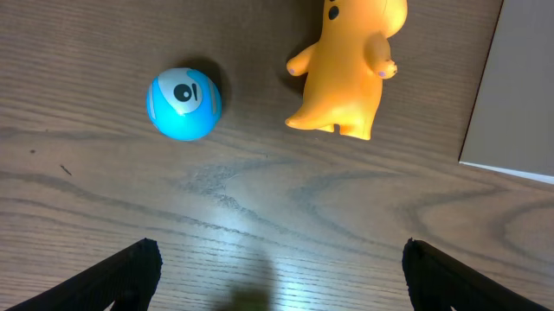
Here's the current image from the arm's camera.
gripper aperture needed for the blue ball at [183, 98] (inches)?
2.2 inches
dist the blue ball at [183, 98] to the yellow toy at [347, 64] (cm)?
12.2 centimetres
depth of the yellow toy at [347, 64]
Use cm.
20.6 centimetres
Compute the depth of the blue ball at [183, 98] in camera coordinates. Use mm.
205 millimetres
